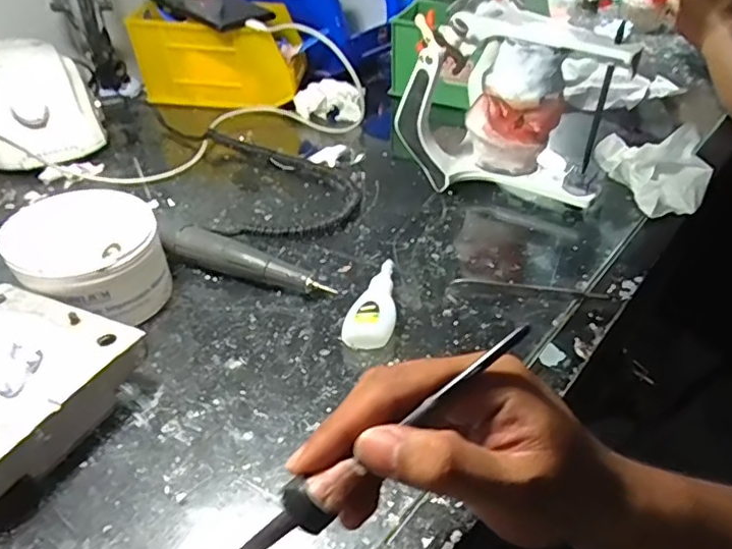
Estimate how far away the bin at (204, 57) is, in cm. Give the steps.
Edge pixels: (125, 26), (304, 74)
True size ≈ 21.3 cm
Apparent size = √((304 − 125)² + (74 − 26)²) = 185 px
Focal length ≈ 570 px
Distance = focal length × true size / apparent size = 570 × 21.3 / 185 = 65.6 cm
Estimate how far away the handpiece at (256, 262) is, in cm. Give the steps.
Edge pixels: (159, 234), (334, 294)
True size ≈ 14.3 cm
Apparent size = √((334 − 159)² + (294 − 234)²) = 185 px
Distance = focal length × true size / apparent size = 570 × 14.3 / 185 = 44.1 cm
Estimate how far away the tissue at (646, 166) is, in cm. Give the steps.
Edge pixels: (600, 169), (712, 169)
True size ≈ 11.0 cm
Apparent size = 712 − 600 = 112 px
Distance = focal length × true size / apparent size = 570 × 11.0 / 112 = 56.0 cm
